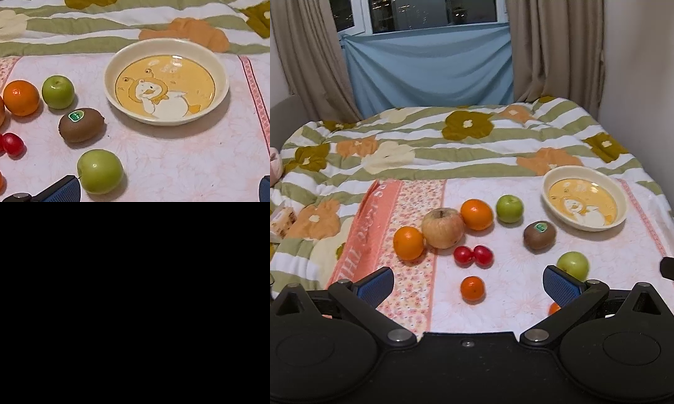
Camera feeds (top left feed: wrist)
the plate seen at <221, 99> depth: 0.402 m.
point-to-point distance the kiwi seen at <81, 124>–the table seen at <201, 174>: 0.171 m.
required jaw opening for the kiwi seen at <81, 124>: 0.066 m.
